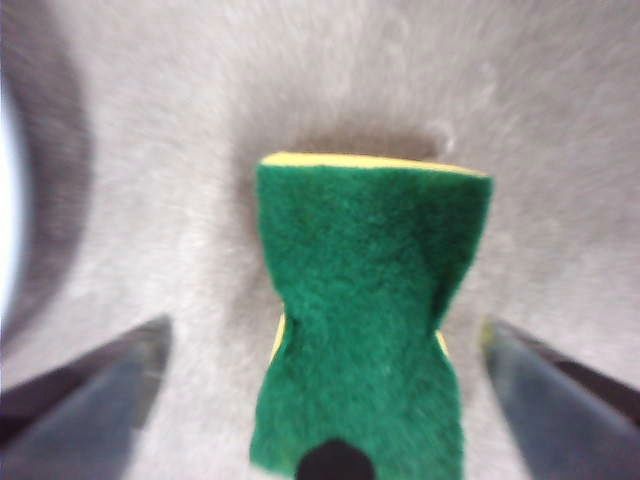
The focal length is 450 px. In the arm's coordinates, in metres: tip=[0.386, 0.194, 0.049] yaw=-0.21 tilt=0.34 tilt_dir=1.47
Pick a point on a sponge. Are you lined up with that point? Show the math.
Sponge: at (370, 237)
Spot straight below the gripper: (327, 324)
Offset right in the picture ≈ 0.012 m
Offset up in the picture ≈ 0.026 m
Picture right, in the arm's axes = (cos(yaw), sin(yaw)) = (cos(-0.21), sin(-0.21)) = (0.978, -0.208)
Picture up, in the arm's axes = (-sin(yaw), cos(yaw)) = (0.208, 0.978)
Move = offset right * picture right + offset up * picture up = 0.012 * (0.978, -0.208) + 0.026 * (0.208, 0.978) = (0.017, 0.023) m
Goal = tip + move = (0.386, 0.194) + (0.017, 0.023) = (0.403, 0.217) m
Length of the move = sqrt(0.017^2 + 0.023^2) = 0.029 m
Lined up (within 0.02 m)? 0.029 >= 0.02, so no
